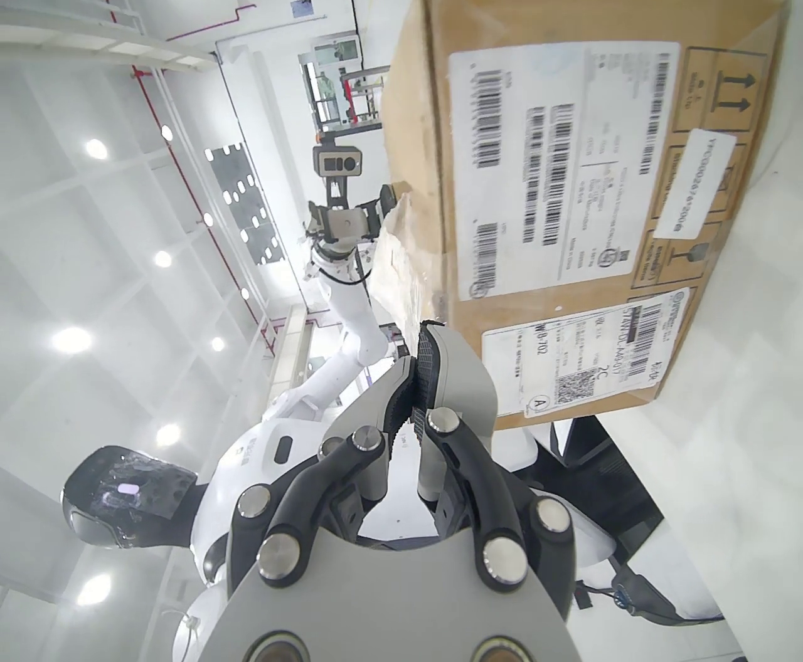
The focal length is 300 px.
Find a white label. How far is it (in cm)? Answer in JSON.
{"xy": [559, 131], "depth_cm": 12.1}
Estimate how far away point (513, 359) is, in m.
0.19
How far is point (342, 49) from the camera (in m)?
4.17
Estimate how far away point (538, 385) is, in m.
0.20
